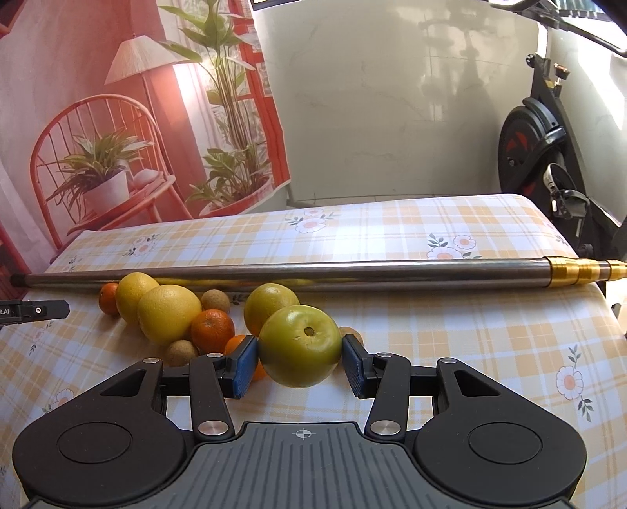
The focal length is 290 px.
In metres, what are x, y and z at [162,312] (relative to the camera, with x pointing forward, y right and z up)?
(0.226, -0.117, -0.032)

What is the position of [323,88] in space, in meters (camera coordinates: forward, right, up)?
(1.043, 0.092, 0.781)

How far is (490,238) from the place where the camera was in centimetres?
28.1

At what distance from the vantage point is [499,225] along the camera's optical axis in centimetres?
29.6

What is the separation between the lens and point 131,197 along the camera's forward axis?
72.0cm

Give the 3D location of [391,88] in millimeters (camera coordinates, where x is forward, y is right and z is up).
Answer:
(992, 372, 774)

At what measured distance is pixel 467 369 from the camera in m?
0.079

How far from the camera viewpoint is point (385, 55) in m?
0.899

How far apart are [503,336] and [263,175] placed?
1.036 meters

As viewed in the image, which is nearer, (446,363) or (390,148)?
(446,363)

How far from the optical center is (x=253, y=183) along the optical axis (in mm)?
1055

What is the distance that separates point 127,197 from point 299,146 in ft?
2.594

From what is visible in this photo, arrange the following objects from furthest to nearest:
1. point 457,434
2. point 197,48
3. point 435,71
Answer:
point 435,71 → point 197,48 → point 457,434

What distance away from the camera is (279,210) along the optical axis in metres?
1.258

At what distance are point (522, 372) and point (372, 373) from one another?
0.163 metres

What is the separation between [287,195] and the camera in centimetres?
127.1

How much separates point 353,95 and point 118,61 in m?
0.907

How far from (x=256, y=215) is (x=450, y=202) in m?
0.280

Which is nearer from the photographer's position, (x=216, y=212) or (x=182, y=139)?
(x=182, y=139)

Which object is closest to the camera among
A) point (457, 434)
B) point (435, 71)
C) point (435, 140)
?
point (457, 434)

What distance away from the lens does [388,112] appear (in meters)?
1.068

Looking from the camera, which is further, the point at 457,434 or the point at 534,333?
the point at 534,333

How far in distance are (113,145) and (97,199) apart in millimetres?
158
